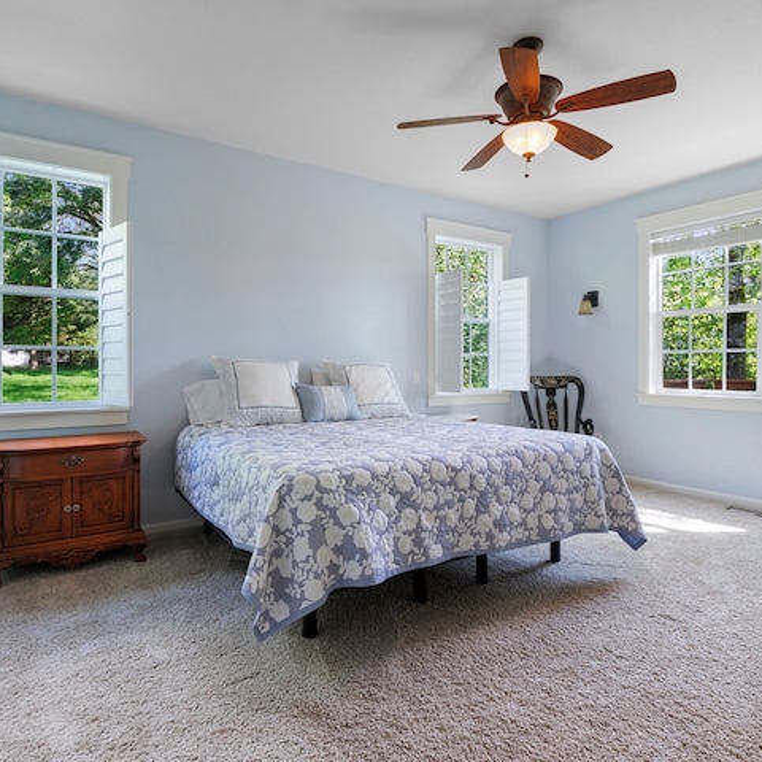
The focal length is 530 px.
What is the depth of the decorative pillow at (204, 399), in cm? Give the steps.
Edges: (204, 379), (204, 425)
Physical size ≈ 31.3 cm
Apparent size = 425 - 379 = 46 px
Depth = focal length * physical size / apparent size = 530 * 31.3 / 46 = 360.6 cm
